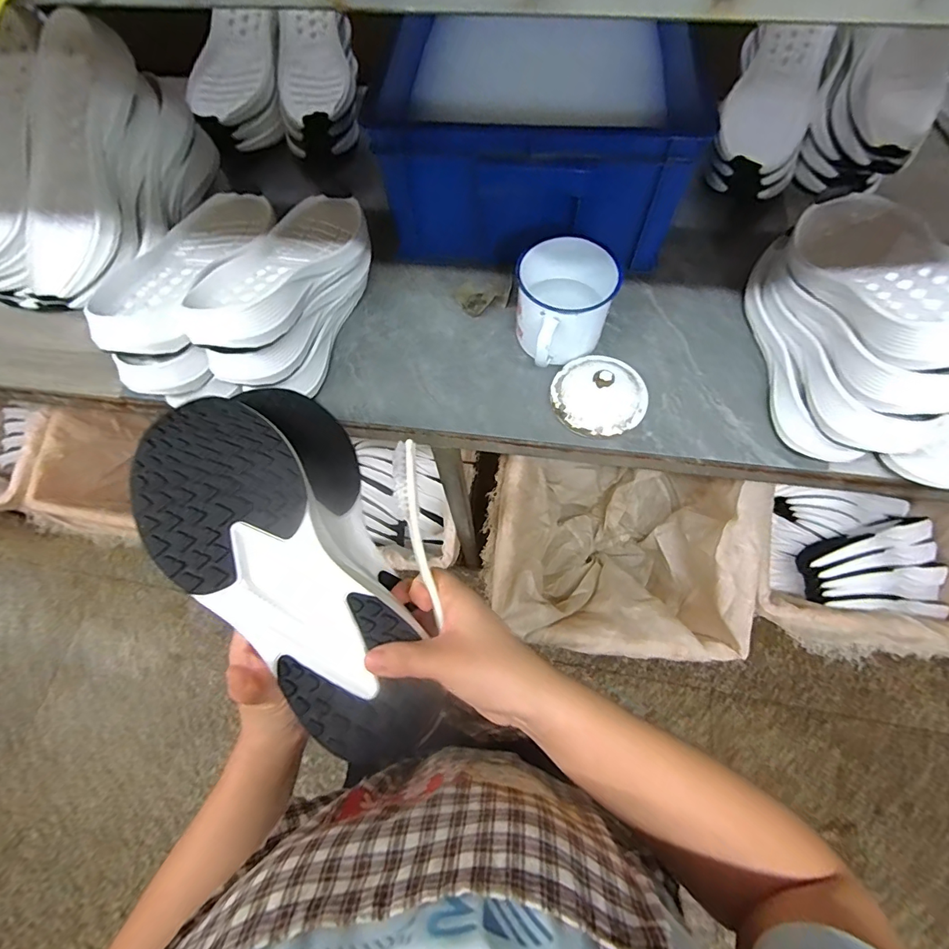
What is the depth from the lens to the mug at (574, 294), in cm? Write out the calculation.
Opposite edges: (561, 236), (561, 366)
Physical size across the line of sight ≈ 14.4 cm
Size in pixels = 366 - 236 = 130 px
Focal length ≈ 460 px
Depth = focal length · physical size / size in pixels = 460 · 14.4 / 130 = 51.0 cm
